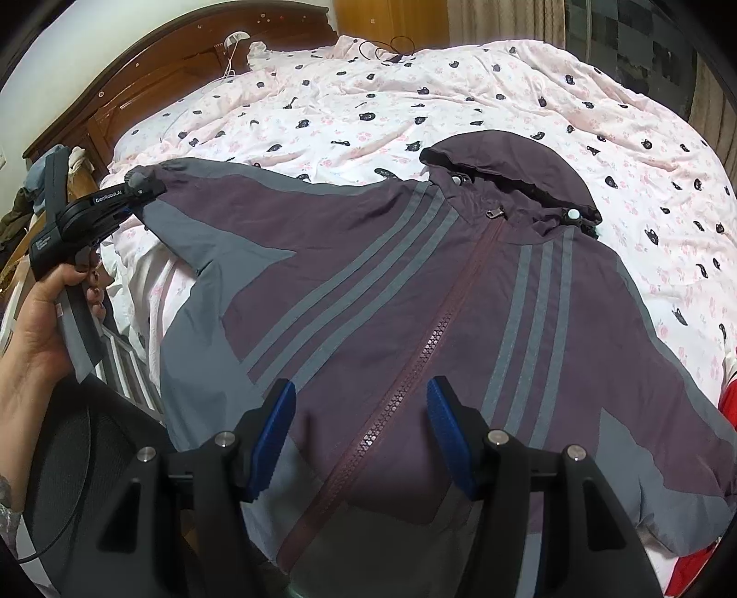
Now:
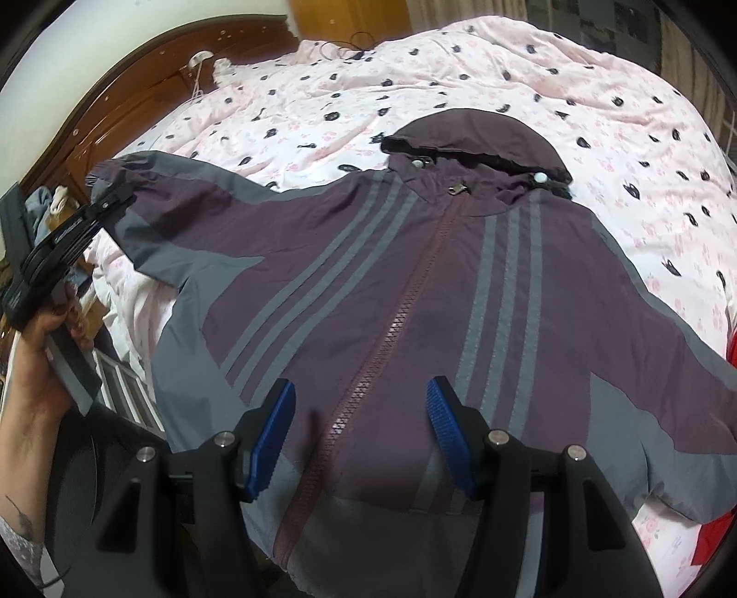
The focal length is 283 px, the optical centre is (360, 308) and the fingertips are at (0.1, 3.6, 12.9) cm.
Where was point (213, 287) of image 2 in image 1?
[239, 276]
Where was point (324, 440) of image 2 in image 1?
[353, 451]
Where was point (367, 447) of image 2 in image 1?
[394, 461]
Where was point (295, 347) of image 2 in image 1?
[328, 353]
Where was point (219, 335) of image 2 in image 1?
[242, 327]
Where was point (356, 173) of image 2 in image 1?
[395, 180]
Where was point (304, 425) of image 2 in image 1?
[328, 433]
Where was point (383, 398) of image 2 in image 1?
[414, 413]
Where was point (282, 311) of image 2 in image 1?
[314, 313]
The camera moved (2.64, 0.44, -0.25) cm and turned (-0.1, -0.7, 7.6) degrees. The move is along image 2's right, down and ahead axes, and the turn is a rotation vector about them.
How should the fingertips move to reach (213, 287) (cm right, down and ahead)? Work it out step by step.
Same point in image 1: (239, 276)
Lens distortion: too large to triangulate
Estimated depth ≈ 21.5 cm
Right of the camera ≈ -12.3 cm
Down from the camera ≈ -1.7 cm
Offset = (right, down, depth) − fingertips = (-12.3, -1.7, 21.5) − (0.1, 3.6, 12.9) = (-12.4, -5.3, 8.6) cm
Between the fingers? no
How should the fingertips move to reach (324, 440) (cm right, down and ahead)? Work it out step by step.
Same point in image 1: (353, 451)
Lens distortion: too large to triangulate
Estimated depth ≈ 14.1 cm
Right of the camera ≈ -1.9 cm
Down from the camera ≈ 7.2 cm
Offset = (right, down, depth) − fingertips = (-1.9, 7.2, 14.1) − (0.1, 3.6, 12.9) = (-2.0, 3.6, 1.2) cm
Between the fingers? no
